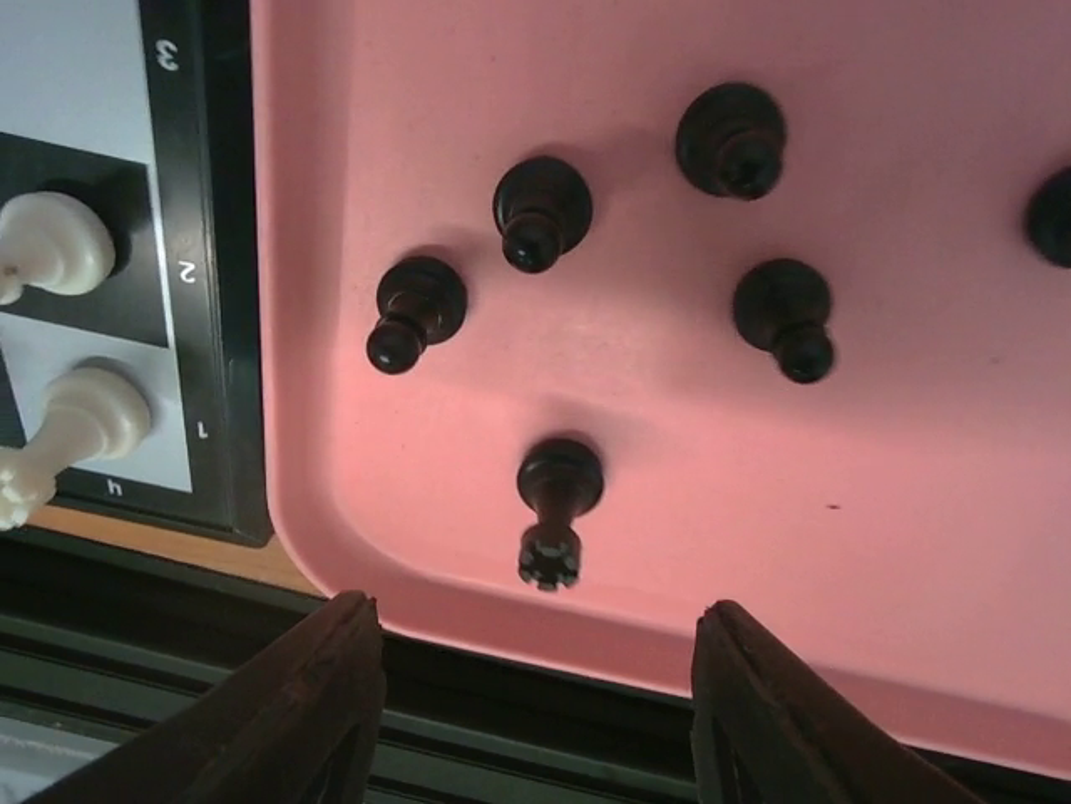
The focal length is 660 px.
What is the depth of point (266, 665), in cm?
6.6
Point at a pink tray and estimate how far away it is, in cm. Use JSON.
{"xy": [879, 506], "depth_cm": 13.1}
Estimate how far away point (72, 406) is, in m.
0.112
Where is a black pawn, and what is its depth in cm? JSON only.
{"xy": [422, 300], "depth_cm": 10.7}
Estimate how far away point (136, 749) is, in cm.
5.2
